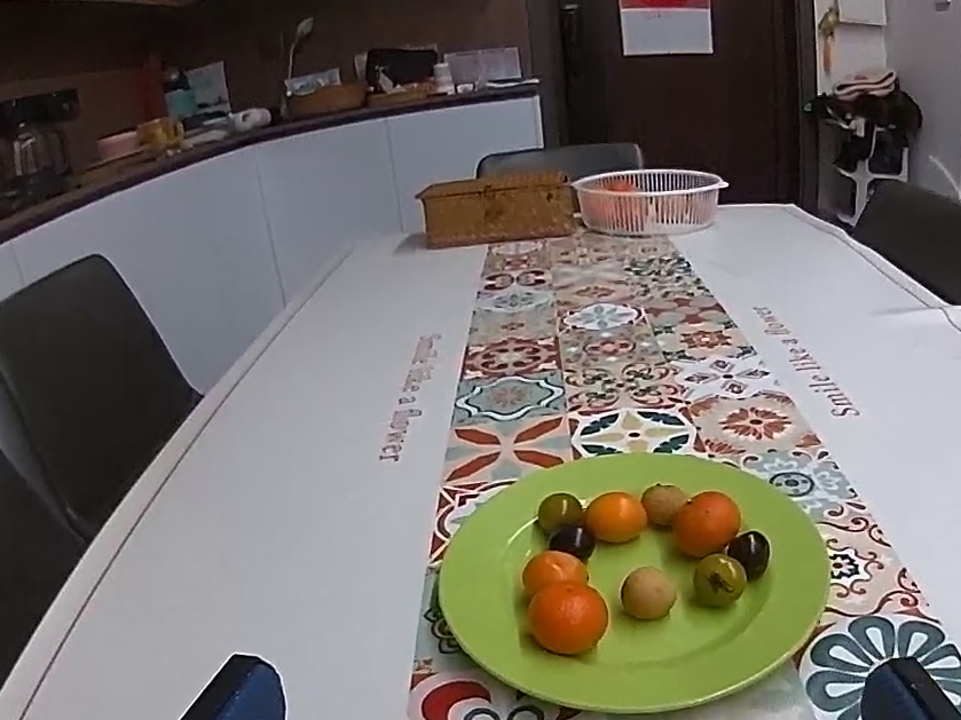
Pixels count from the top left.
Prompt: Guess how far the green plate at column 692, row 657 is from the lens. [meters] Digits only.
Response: 0.341

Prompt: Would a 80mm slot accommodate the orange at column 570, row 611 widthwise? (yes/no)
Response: Yes.

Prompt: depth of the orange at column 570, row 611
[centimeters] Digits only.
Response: 34.0

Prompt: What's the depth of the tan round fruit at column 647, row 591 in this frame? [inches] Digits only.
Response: 14.4

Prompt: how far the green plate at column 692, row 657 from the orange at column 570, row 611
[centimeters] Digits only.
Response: 6.6

